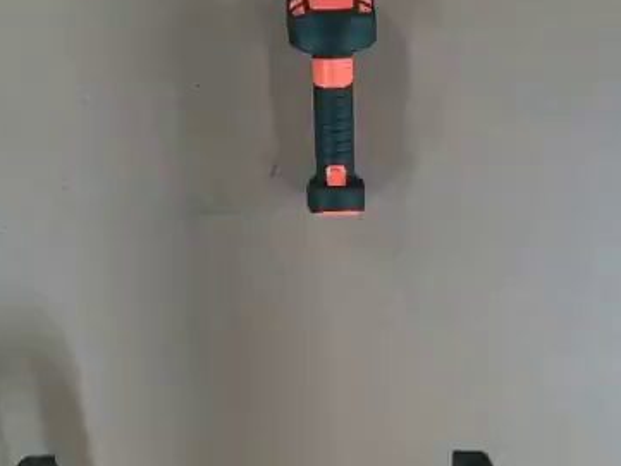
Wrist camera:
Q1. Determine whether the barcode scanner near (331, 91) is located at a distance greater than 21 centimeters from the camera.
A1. Yes.

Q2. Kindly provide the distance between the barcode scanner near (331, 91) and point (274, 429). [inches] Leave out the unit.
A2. 12.9

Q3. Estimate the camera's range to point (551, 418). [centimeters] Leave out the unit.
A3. 64.1

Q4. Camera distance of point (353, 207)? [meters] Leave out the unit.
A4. 0.547

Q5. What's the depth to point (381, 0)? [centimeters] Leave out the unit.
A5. 57.1

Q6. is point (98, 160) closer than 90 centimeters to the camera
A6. Yes.

